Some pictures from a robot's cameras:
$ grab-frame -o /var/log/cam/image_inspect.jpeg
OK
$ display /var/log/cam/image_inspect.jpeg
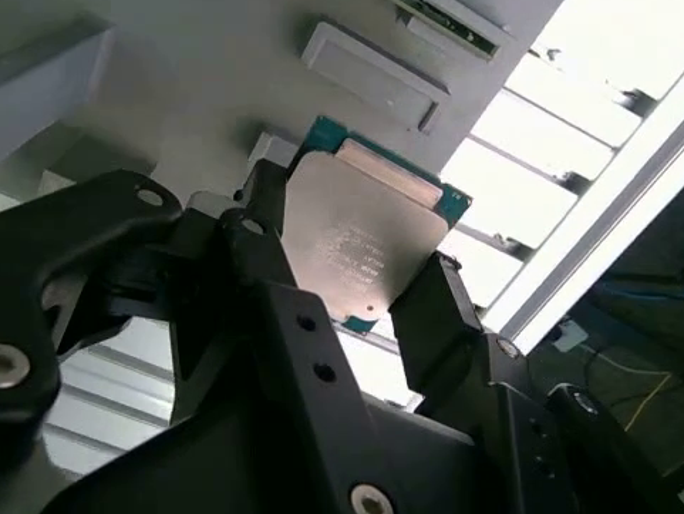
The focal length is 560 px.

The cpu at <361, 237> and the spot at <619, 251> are eighteen centimetres apart.
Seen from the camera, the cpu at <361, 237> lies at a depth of fourteen centimetres.
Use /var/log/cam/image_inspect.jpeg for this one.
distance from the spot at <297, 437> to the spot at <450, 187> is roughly nine centimetres
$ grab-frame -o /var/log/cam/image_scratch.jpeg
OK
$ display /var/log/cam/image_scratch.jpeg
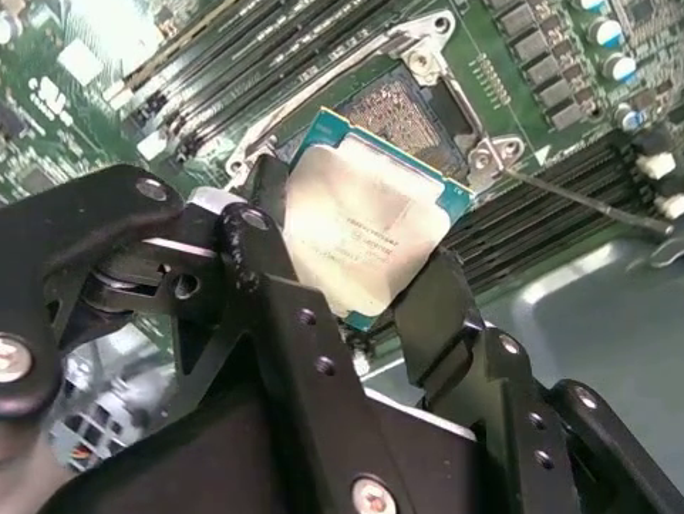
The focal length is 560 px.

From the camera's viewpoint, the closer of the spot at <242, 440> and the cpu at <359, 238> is the spot at <242, 440>.
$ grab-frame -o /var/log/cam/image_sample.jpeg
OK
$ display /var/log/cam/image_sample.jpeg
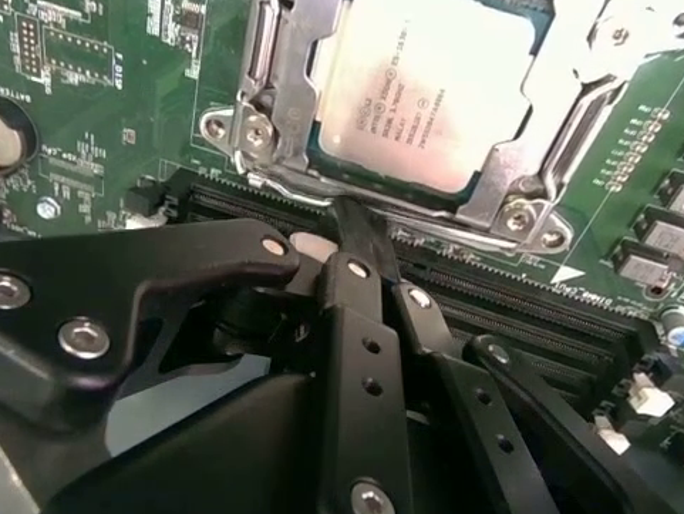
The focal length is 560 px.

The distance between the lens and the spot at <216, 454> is seven centimetres.
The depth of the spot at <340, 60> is thirteen centimetres.
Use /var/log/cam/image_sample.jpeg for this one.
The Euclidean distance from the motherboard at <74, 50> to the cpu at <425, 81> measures nine centimetres.
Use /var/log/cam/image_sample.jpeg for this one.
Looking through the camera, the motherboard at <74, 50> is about fifteen centimetres away.
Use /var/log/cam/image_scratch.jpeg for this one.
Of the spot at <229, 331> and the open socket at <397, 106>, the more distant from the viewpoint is the open socket at <397, 106>.
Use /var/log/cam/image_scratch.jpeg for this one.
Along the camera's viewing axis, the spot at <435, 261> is fifteen centimetres out.
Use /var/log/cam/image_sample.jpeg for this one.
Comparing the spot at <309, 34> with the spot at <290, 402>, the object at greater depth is the spot at <309, 34>.
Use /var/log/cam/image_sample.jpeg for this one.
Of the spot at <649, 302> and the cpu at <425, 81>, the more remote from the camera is the spot at <649, 302>.
